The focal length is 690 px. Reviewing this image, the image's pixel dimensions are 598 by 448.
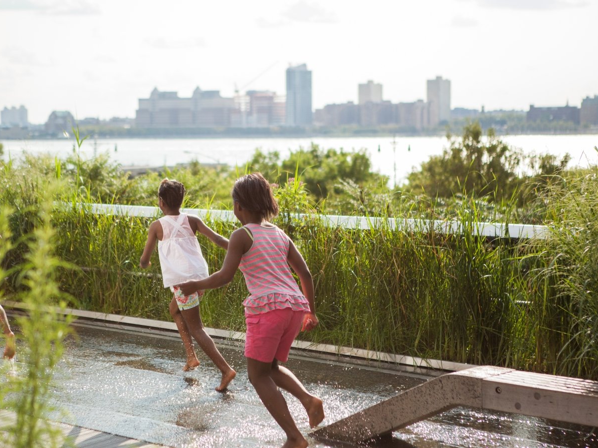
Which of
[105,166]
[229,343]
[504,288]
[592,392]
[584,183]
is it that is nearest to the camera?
[592,392]

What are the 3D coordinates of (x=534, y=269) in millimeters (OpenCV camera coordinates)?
(1650, 317, 4798)

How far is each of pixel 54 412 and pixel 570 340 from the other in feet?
10.8

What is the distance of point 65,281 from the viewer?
7757mm

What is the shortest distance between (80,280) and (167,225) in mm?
2980

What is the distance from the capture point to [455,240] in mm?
5485

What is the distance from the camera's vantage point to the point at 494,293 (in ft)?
17.5

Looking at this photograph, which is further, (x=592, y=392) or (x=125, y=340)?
(x=125, y=340)

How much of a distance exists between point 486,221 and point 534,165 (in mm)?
25568

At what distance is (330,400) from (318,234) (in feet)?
6.40

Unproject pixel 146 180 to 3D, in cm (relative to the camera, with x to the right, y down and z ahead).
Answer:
(-424, -122, 1911)

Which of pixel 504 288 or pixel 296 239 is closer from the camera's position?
pixel 504 288

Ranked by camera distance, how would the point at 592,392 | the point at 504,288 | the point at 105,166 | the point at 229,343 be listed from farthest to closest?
the point at 105,166 > the point at 229,343 > the point at 504,288 > the point at 592,392

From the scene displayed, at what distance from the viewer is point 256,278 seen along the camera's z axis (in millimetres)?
3803

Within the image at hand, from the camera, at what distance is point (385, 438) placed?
13.1ft

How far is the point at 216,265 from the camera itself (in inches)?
272

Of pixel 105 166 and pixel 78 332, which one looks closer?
pixel 78 332

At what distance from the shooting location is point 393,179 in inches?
452

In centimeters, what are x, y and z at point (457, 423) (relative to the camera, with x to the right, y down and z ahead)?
(98, 124, 424)

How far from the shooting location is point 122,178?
1736 centimetres

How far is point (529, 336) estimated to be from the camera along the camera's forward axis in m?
5.11

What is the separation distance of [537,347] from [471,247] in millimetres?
888

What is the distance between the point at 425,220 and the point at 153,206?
4034mm
